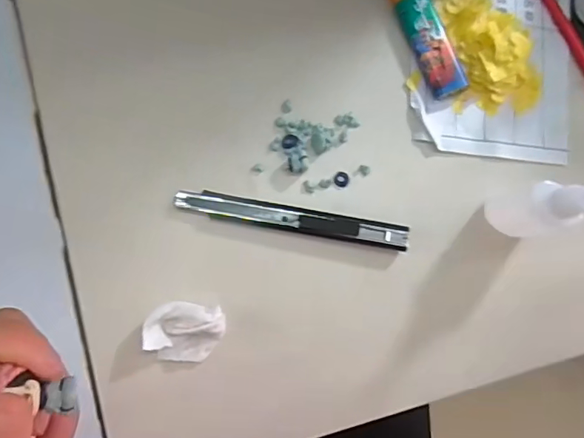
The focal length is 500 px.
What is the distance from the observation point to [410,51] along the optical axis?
311mm

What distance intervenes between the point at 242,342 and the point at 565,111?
0.829ft

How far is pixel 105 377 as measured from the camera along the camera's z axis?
0.866ft

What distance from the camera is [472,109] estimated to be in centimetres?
31.3

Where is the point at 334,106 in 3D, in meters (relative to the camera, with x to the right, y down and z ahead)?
(0.026, -0.068, 0.302)

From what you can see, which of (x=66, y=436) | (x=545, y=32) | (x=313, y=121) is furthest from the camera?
(x=545, y=32)

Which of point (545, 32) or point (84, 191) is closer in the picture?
point (84, 191)

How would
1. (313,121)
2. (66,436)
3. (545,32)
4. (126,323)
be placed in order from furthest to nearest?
(545,32), (313,121), (126,323), (66,436)

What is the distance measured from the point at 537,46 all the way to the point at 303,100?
164mm

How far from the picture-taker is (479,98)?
0.312 metres

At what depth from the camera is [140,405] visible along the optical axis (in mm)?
265

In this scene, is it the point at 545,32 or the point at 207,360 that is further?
the point at 545,32

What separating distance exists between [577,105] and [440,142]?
0.333ft

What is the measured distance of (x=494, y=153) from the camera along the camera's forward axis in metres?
0.311

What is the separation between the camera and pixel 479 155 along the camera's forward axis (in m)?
0.309

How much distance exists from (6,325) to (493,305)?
253mm

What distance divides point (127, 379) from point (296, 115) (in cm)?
17.7

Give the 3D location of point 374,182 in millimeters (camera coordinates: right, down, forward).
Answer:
(50, -22, 301)

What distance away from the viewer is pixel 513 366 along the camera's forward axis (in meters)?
0.286

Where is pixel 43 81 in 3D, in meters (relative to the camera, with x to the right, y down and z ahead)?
(-0.140, -0.078, 0.278)

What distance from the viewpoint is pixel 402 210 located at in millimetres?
301

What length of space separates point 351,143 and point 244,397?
0.525 ft

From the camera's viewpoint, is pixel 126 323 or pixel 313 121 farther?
pixel 313 121
